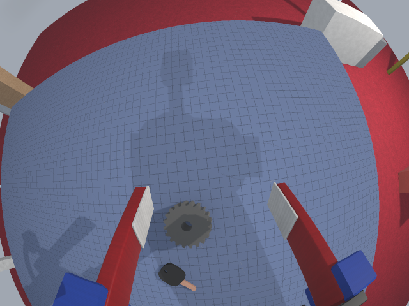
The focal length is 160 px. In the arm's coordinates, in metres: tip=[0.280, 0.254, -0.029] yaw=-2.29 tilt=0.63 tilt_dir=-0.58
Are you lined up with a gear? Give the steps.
Gear: pixel (183, 230)
Spot straight below the gripper: (213, 192)
Error right in the image ~ -0.027 m
Error up in the image ~ -0.034 m
Image right, in the arm's axes = (cos(yaw), sin(yaw)) = (cos(-2.29), sin(-2.29)) = (-0.659, -0.752)
Image up, in the arm's axes = (-sin(yaw), cos(yaw)) = (0.752, -0.659)
Move = error right * image right + error up * image up = -0.027 * (-0.659, -0.752) + (-0.034) * (0.752, -0.659) = (-0.008, 0.043) m
Goal = tip + move = (0.280, 0.254) + (-0.008, 0.043) = (0.272, 0.297) m
Length of the move = sqrt((-0.008)**2 + 0.043**2) = 0.044 m
Lined up (within 0.02 m)? 0.044 >= 0.02, so no
